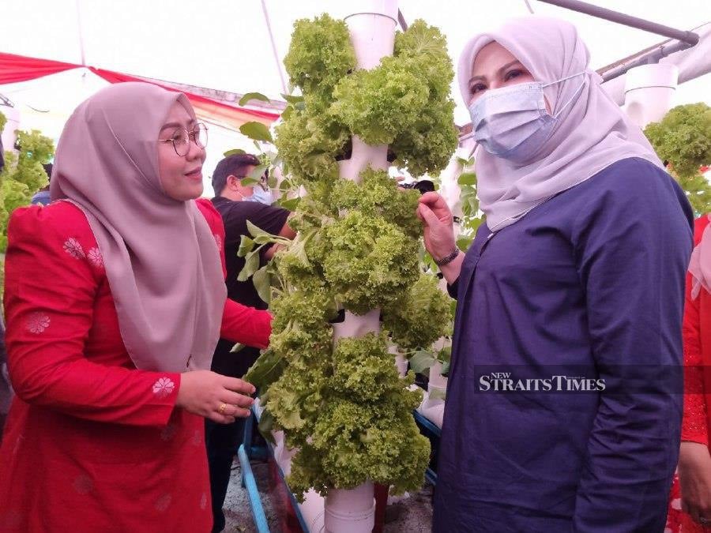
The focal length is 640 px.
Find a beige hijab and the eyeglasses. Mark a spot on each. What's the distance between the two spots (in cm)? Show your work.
Beige hijab: at (143, 227), depth ≈ 128.6 cm
Eyeglasses: at (186, 137), depth ≈ 133.0 cm
Offset in the image plane ≈ 20.3 cm
Depth offset = 133.0 - 128.6 = 4.4 cm
Total distance = √(offset in the image plane² + depth offset²) = √(20.3² + 4.4²) = 20.8 cm
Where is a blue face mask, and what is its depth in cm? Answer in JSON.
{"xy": [515, 119], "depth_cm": 119.7}
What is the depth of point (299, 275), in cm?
137.1
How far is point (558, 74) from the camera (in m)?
1.228
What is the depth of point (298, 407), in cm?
134.3
